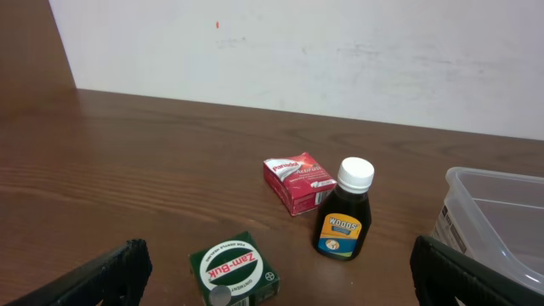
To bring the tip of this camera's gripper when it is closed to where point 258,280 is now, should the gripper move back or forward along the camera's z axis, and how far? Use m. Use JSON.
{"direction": "forward", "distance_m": 0.142}

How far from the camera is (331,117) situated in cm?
60.8

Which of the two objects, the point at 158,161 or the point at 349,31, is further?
the point at 349,31

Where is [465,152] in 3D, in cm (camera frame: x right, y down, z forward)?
(35.9, -0.2, 51.4)

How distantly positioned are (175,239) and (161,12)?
456 millimetres

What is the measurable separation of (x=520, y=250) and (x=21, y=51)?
85.2cm

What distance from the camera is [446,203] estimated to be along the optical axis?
0.880 feet

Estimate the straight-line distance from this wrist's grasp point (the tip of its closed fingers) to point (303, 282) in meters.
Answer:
0.196

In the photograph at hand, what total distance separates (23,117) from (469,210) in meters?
0.704

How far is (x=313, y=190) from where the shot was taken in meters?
0.335

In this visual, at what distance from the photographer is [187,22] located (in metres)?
0.543

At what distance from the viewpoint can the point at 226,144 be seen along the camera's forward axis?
18.93 inches

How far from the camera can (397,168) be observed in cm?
45.0

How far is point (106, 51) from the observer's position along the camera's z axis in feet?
1.957

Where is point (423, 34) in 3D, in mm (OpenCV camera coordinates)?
(272, -217, 499)

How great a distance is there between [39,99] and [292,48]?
536 mm

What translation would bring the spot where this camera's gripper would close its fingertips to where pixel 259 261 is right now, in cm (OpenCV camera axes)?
(-1.2, 6.5, 15.7)

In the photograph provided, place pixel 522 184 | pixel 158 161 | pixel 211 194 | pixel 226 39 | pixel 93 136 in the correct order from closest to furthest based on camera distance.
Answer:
pixel 522 184 → pixel 211 194 → pixel 158 161 → pixel 93 136 → pixel 226 39

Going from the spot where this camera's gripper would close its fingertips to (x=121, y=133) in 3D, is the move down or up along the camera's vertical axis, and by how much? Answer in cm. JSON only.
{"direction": "up", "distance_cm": 6.9}

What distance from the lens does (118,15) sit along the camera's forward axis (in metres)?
0.553

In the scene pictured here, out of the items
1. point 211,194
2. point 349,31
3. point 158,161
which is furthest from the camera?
point 349,31

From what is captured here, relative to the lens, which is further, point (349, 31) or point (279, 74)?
point (279, 74)

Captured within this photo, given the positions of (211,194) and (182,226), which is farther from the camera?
(211,194)

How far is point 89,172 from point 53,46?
382 mm

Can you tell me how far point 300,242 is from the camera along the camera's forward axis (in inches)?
12.10

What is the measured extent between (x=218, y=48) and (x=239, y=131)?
0.599ft

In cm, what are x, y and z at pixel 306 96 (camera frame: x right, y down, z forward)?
(6.9, -12.2, 59.2)
